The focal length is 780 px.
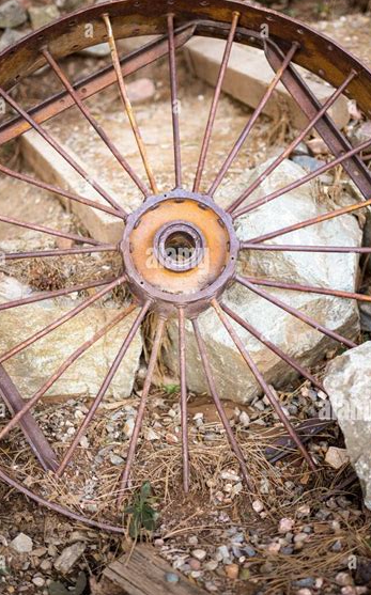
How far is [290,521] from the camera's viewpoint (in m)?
3.23

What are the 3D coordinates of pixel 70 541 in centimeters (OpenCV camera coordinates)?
(-49, 103, 330)

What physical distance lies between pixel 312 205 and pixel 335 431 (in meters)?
1.17

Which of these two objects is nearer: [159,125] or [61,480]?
[61,480]

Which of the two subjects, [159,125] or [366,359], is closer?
[366,359]

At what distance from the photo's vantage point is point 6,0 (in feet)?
16.2

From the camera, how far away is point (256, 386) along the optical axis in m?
3.77

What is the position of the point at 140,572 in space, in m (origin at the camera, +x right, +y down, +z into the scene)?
(-0.17, 1.04, 2.96)

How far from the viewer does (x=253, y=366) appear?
3371 millimetres

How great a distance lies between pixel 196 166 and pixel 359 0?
6.13ft

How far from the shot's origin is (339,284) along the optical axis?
3791 millimetres

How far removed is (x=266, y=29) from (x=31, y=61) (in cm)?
110

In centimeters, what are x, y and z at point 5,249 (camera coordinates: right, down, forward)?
(-95, -25, 411)

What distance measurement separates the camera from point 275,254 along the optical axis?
3791mm

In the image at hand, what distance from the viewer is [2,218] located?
136 inches

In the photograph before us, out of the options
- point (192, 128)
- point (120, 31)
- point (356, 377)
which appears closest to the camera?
point (356, 377)

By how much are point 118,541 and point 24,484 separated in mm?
500

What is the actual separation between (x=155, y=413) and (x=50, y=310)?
719mm

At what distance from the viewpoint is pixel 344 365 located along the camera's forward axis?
3058 mm

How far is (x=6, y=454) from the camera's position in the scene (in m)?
3.57

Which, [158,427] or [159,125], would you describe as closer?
[158,427]

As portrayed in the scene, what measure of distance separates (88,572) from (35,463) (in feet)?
1.92

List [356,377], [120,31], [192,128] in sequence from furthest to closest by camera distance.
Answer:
[192,128] > [120,31] > [356,377]
